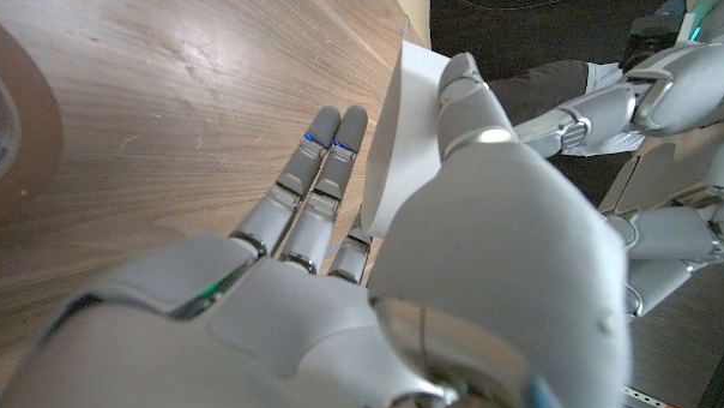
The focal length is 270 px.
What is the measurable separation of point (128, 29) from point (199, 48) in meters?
0.050

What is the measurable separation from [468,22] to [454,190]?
1991 millimetres

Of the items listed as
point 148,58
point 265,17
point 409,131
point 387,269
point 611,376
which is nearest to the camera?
point 611,376

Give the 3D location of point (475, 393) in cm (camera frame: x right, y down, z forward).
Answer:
(2.1, 3.3, 4.9)

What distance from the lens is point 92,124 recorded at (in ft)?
0.616

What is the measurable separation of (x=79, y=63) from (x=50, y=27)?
1.9cm

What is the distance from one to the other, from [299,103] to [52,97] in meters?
0.245

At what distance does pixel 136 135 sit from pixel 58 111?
0.075m

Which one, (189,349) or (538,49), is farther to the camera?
(538,49)

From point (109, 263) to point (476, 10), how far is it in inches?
79.71

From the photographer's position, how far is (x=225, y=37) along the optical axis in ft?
0.837

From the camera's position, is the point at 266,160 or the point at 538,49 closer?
the point at 266,160

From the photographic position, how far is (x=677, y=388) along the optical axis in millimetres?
1512

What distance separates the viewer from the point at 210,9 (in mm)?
238

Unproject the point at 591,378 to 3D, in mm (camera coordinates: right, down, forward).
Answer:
(37, 26, 42)

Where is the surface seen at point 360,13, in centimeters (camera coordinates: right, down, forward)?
(-0.3, -27.2, 42.9)

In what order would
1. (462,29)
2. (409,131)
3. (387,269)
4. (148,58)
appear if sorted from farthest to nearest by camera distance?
(462,29)
(148,58)
(409,131)
(387,269)

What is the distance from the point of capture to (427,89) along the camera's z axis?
11.8 centimetres

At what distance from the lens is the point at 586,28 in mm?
1421

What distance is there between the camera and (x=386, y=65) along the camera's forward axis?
54.5cm

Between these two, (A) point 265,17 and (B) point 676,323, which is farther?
(B) point 676,323

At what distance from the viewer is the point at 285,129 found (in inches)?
13.67

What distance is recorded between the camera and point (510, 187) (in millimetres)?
62
